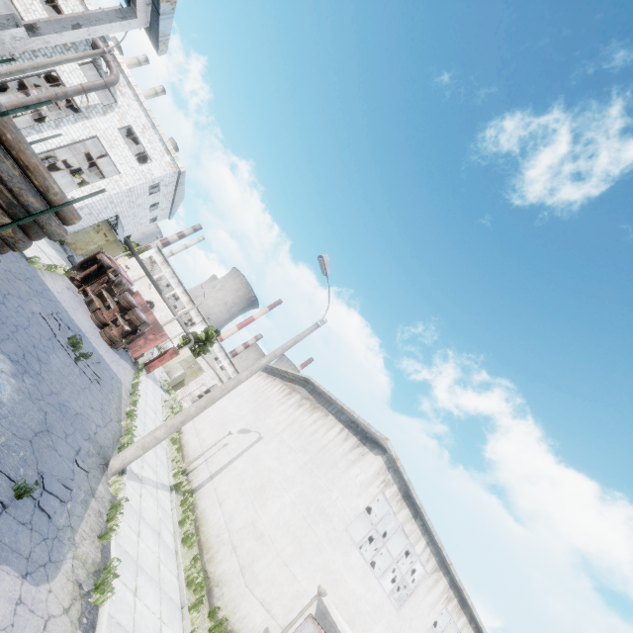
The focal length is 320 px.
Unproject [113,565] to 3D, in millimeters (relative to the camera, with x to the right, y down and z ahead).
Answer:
(-4377, 5357, 6816)

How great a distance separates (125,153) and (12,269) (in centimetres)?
1526

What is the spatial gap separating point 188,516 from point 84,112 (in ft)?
90.2

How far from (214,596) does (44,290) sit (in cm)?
1523

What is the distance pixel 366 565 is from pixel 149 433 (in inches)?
394

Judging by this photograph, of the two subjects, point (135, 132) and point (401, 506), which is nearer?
point (401, 506)

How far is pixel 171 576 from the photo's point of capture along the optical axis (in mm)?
9391

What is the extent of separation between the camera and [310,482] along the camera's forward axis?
13.2 meters

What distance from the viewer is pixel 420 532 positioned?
1412cm

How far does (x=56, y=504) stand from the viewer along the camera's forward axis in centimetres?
669

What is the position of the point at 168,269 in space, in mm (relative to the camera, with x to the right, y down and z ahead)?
(-29345, -9324, 62812)

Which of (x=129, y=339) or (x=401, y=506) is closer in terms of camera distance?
(x=401, y=506)

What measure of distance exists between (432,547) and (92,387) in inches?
653

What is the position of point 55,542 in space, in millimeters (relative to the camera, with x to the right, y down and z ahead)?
(-5002, 4337, 6074)

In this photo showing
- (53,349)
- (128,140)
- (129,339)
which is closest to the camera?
(53,349)

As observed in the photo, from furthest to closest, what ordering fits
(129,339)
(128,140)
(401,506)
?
(128,140), (129,339), (401,506)

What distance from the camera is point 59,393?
10117mm

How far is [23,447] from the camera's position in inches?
272

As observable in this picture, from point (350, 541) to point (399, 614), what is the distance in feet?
16.5

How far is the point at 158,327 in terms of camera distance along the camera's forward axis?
27375mm

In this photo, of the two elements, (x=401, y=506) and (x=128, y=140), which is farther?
(x=128, y=140)

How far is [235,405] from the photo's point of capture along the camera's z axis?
909 inches

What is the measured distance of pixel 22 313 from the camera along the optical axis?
445 inches
